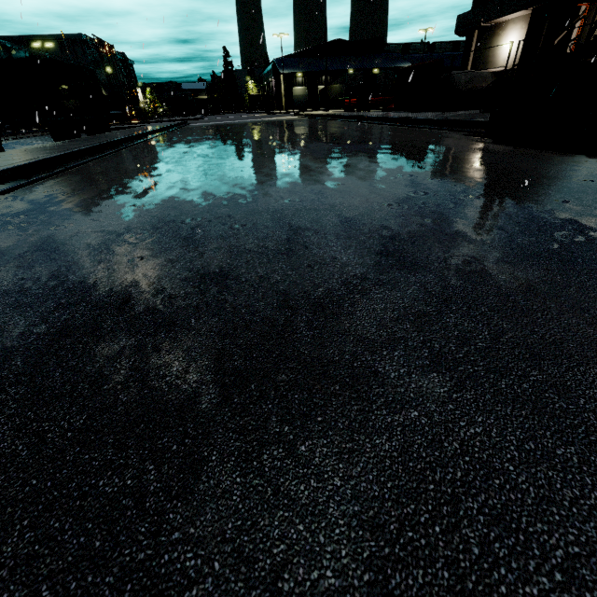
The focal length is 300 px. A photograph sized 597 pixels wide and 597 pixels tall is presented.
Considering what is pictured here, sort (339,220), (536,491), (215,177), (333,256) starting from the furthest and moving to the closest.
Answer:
(215,177)
(339,220)
(333,256)
(536,491)

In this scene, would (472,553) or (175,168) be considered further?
(175,168)

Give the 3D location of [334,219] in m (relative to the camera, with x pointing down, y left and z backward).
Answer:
(-0.77, -0.35, -2.91)

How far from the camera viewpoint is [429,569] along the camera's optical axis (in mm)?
717

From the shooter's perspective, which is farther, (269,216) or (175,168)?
(175,168)

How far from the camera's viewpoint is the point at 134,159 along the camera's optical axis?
7.85m

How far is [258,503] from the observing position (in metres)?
0.86

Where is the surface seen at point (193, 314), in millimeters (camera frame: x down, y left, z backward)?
(92, 590, -1679)

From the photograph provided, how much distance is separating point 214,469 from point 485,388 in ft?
3.36

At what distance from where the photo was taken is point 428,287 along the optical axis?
1.77 metres

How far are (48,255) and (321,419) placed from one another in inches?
110

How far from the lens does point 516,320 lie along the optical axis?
147cm

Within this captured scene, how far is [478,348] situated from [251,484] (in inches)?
42.8

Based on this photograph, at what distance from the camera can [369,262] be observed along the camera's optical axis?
2.09 m

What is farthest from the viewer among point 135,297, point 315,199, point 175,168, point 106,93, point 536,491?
point 106,93

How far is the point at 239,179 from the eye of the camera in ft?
15.9

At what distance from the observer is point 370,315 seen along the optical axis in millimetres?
1576

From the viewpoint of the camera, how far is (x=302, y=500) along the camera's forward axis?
0.86 meters

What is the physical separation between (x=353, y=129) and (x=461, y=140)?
20.1 ft

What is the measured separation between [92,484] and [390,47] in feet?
280

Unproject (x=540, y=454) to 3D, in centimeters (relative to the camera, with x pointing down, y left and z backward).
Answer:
(49, -75, -93)

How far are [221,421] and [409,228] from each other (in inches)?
87.7

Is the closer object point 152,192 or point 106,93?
point 152,192
